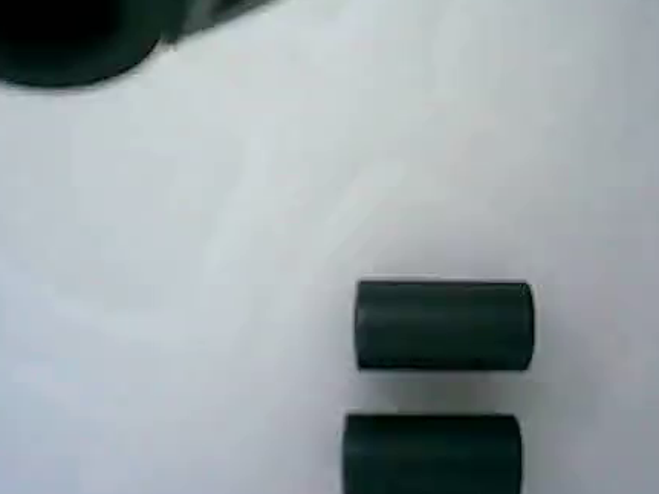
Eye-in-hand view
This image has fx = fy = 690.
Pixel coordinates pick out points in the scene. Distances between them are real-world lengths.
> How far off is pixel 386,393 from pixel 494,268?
76 mm
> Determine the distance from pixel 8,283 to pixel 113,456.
87 mm
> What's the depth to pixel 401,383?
309 mm
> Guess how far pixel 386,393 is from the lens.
308 mm
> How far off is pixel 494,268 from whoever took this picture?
318 mm
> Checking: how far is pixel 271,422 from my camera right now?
305 mm
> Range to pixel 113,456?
300 mm
